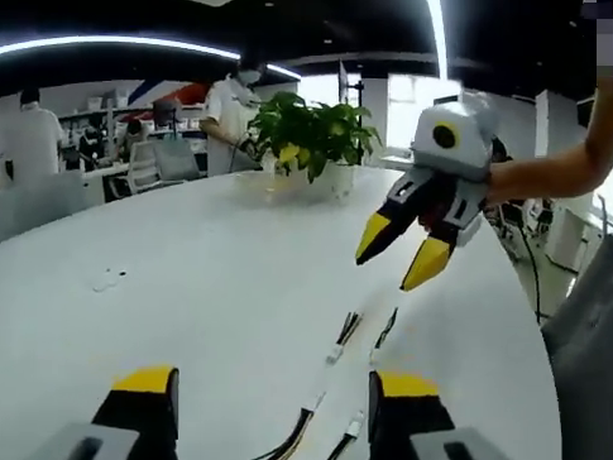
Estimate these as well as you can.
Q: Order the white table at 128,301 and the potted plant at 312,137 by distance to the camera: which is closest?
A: the white table
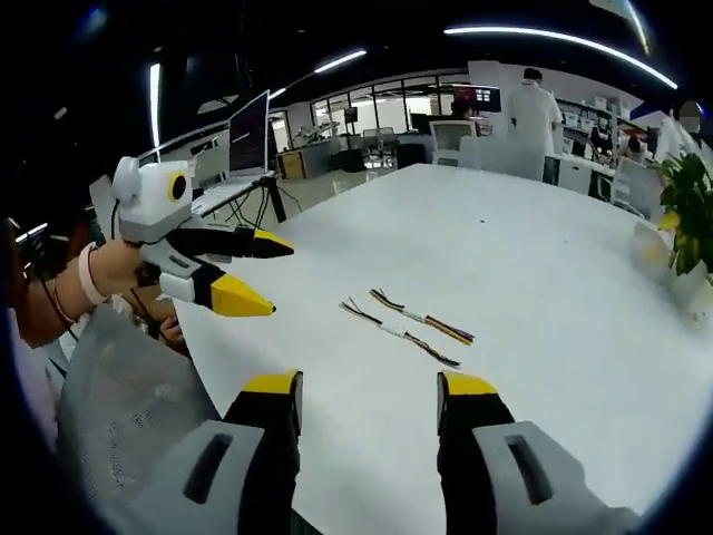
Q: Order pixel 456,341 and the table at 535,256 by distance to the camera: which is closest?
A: pixel 456,341
